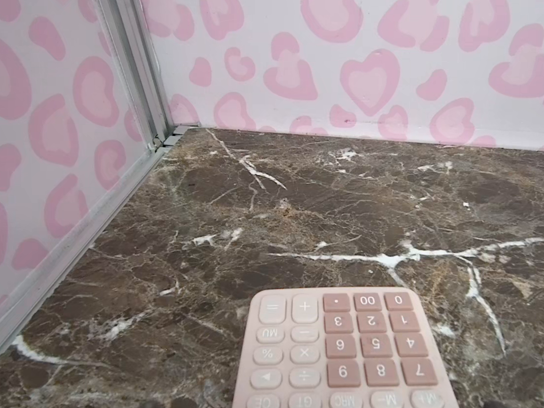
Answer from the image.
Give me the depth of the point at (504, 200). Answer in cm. 30.7 cm.
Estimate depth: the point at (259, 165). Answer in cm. 38.9 cm.
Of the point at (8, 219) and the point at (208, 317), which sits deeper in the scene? The point at (8, 219).
